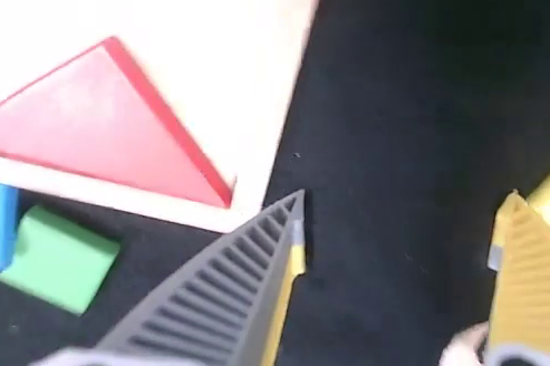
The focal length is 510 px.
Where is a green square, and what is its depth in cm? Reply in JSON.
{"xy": [61, 262], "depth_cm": 19.4}
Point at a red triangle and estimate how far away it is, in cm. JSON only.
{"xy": [92, 118], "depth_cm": 17.3}
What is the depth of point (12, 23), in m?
0.16
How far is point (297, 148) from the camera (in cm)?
18.0
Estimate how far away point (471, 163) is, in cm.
18.2
